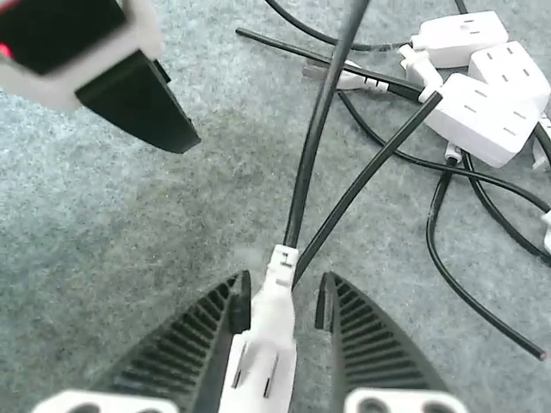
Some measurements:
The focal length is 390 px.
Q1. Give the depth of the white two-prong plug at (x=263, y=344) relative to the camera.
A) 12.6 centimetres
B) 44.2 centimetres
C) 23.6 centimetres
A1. A

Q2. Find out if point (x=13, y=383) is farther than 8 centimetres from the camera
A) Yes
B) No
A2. A

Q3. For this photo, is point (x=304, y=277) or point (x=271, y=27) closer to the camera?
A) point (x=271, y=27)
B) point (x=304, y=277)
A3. B

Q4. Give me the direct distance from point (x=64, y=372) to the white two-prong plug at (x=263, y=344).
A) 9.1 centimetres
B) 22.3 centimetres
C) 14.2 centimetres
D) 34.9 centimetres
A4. A

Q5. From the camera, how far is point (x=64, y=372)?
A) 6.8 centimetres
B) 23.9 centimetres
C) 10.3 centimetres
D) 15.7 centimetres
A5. D

